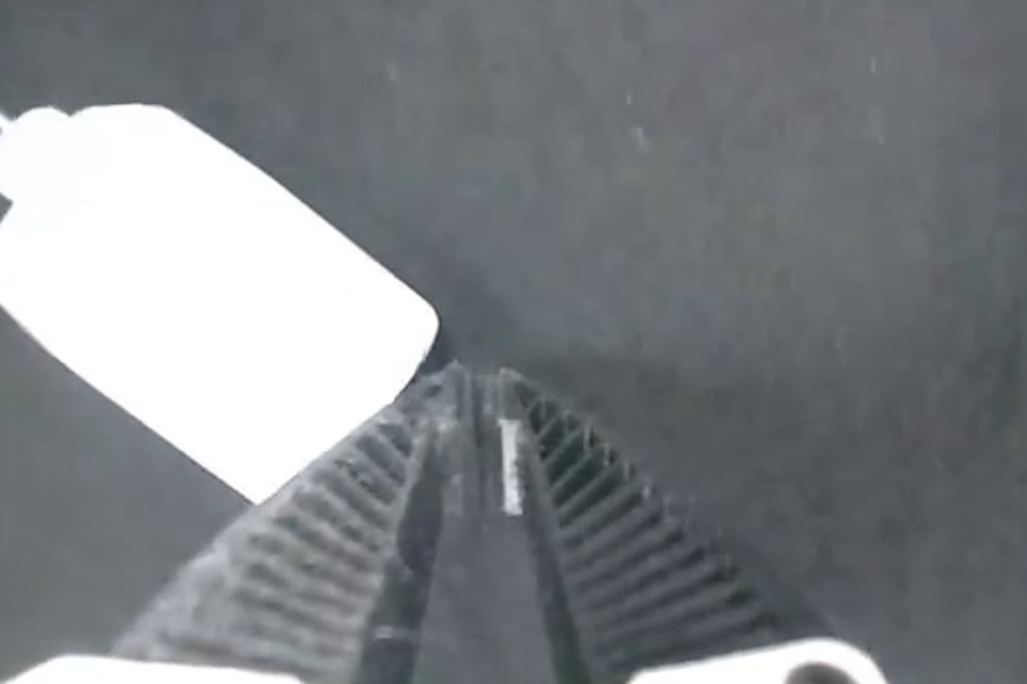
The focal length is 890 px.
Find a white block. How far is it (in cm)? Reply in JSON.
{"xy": [200, 294], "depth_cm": 11.7}
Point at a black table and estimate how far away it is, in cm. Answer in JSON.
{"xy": [809, 115], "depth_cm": 11.7}
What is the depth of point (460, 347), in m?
0.124
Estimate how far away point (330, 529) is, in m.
0.095
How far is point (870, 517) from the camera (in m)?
0.129
